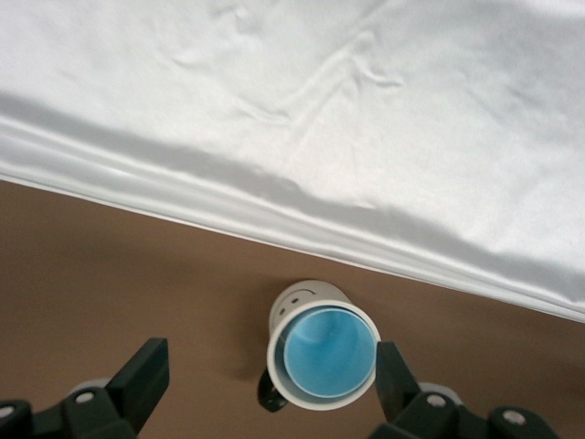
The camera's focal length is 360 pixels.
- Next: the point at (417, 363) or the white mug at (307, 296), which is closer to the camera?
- Looks like the white mug at (307, 296).
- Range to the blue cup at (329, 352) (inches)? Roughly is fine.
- That's 14 inches.
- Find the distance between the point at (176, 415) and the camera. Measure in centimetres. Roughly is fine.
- About 37 centimetres.
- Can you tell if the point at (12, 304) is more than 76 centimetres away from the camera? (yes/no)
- No.
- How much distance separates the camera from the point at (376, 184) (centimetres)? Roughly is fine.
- That's 36 centimetres.
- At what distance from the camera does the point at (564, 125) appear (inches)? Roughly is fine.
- I'd say 15 inches.
